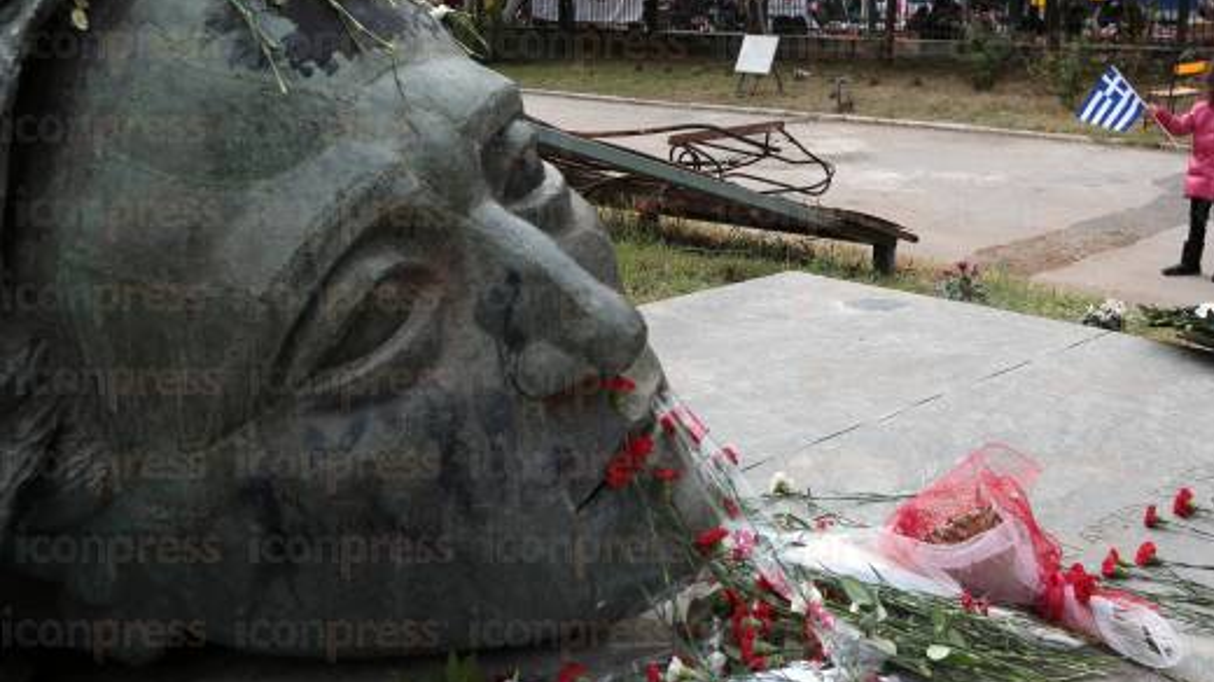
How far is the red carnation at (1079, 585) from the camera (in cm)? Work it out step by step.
Edges: (1066, 569), (1094, 596)
True size ~ 8.8 cm
Apparent size = sqrt((1094 - 1066)**2 + (596 - 569)**2) = 39 px
Focal length ~ 1280 px
Distance = focal length * true size / apparent size = 1280 * 8.8 / 39 = 288.8 cm
